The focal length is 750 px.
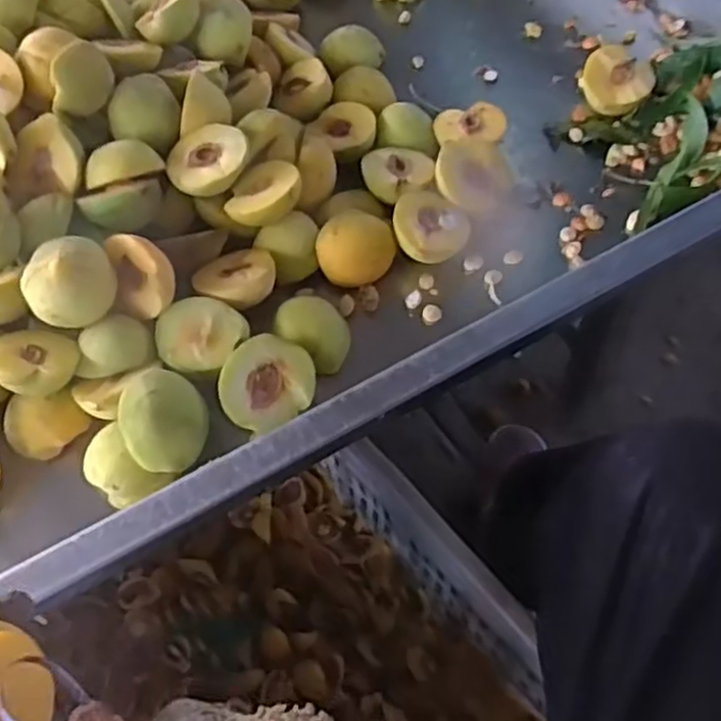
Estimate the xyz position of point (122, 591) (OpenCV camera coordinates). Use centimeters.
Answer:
(-23.3, 22.6, 72.7)

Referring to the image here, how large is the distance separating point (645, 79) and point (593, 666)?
0.478 metres

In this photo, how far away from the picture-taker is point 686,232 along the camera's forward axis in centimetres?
52.2

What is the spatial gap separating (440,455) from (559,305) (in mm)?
618

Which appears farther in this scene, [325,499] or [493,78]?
[325,499]

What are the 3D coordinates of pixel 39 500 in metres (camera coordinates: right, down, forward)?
(-0.220, 0.096, 0.511)

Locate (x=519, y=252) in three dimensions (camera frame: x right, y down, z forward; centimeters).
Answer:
(12.6, -8.5, 59.0)

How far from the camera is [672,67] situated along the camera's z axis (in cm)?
65.5

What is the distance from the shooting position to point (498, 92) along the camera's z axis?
0.703 meters

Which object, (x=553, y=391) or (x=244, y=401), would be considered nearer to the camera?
(x=244, y=401)

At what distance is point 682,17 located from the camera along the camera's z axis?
72.1 centimetres

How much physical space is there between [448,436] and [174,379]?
0.653 meters

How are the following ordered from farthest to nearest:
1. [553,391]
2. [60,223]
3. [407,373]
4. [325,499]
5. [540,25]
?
[553,391] > [325,499] > [540,25] > [60,223] > [407,373]

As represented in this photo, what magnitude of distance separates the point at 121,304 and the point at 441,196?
25.8 cm

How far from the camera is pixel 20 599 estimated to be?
0.297 metres

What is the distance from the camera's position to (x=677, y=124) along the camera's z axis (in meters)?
0.640

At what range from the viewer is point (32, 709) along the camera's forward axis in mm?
272

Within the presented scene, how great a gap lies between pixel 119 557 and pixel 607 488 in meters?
0.285

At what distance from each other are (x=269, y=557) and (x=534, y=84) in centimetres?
53.1

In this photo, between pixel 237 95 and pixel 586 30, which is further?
pixel 586 30

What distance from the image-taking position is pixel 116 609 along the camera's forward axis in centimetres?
72.2

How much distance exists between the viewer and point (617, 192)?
2.013 feet

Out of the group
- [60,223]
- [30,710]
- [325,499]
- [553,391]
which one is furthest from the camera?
[553,391]
